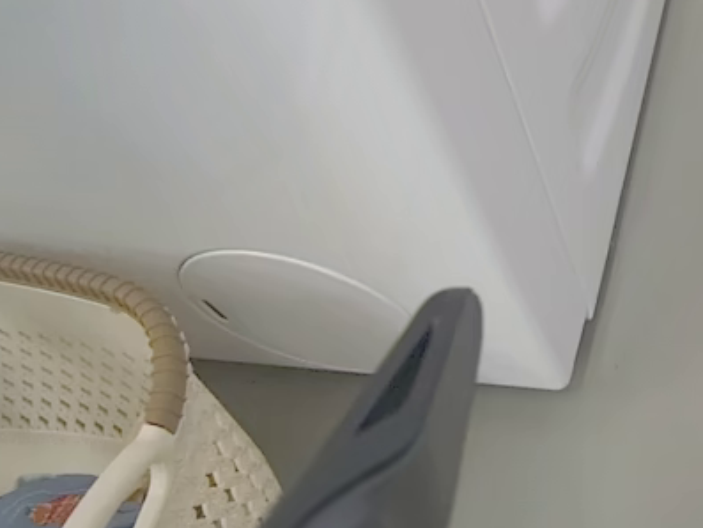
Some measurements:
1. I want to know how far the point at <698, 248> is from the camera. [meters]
About 0.416 meters.
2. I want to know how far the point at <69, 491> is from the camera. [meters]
About 0.395 meters.
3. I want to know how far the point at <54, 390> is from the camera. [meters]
About 0.480 meters.
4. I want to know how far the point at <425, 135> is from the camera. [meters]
About 0.260 meters.
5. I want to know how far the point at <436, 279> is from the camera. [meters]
About 0.329 meters.
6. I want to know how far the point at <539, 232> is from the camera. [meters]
About 0.334 meters.
